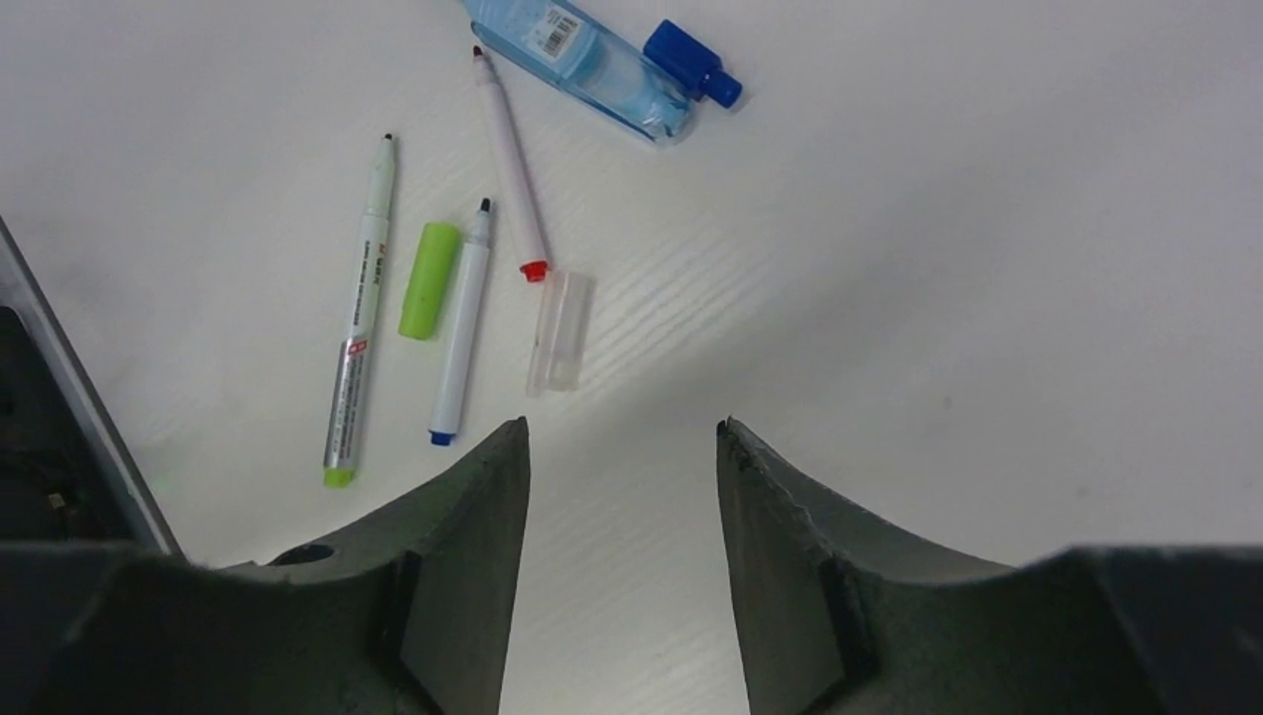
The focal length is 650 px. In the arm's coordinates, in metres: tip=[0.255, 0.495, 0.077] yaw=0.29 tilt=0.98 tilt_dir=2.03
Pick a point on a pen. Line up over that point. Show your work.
Pen: at (374, 224)
Going straight down, the gripper lands at: (667, 424)
Offset right in the image ≈ -0.106 m
Offset up in the image ≈ 0.070 m
Image right, in the arm's axes = (cos(yaw), sin(yaw)) = (cos(0.29), sin(0.29)) = (0.958, 0.286)
Image up, in the arm's axes = (-sin(yaw), cos(yaw)) = (-0.286, 0.958)
Move = offset right × image right + offset up × image up = -0.106 × (0.958, 0.286) + 0.070 × (-0.286, 0.958) = (-0.122, 0.037) m
Target = tip + move = (0.255, 0.495) + (-0.122, 0.037) = (0.133, 0.532) m
Distance to move = √((-0.122)² + 0.037²) = 0.127 m
Lined up to begin with (within 0.02 m)? 0.127 ≥ 0.02, so no
